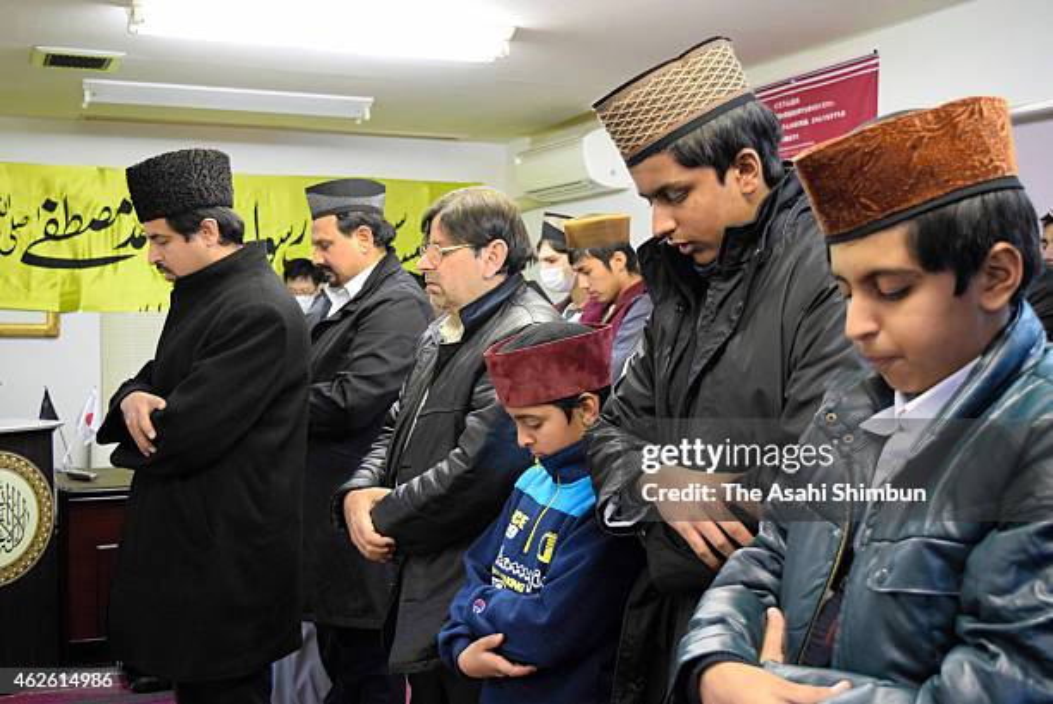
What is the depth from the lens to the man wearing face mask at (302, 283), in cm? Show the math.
Edges: (285, 259), (315, 308)
Real size parallel to the image plane ~ 32.8 cm
Size in pixels = sqrt((315 - 285)**2 + (308 - 259)**2) = 57 px
Focal length ~ 1130 px
Depth = focal length * real size / size in pixels = 1130 * 32.8 / 57 = 650.2 cm
